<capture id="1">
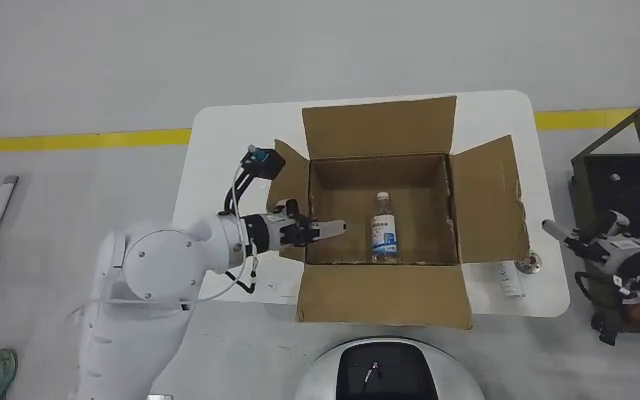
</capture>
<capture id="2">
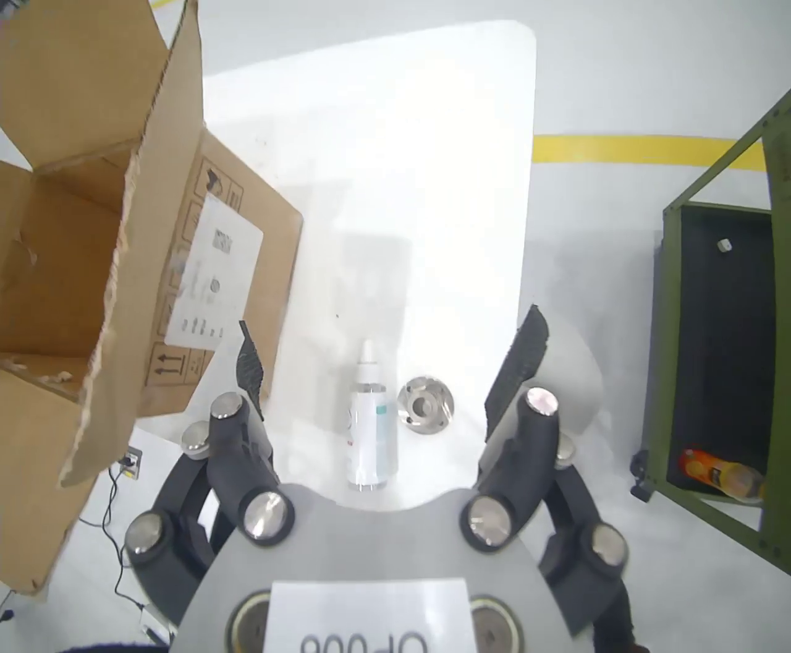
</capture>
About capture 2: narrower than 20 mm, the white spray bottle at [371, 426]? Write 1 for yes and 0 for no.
0
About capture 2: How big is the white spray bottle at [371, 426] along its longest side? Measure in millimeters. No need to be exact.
It's 139 mm long.
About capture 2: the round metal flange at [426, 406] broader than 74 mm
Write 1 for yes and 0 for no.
0
